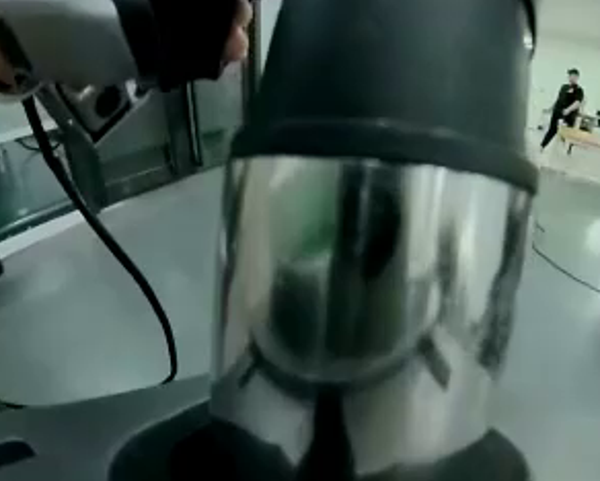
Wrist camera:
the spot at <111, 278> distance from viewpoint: 4.9 feet
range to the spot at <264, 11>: 8.3 feet
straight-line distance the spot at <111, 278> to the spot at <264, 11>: 8.7 feet
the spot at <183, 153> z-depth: 8.2 feet
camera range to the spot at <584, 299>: 4.2 feet
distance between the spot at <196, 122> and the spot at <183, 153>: 0.9 feet
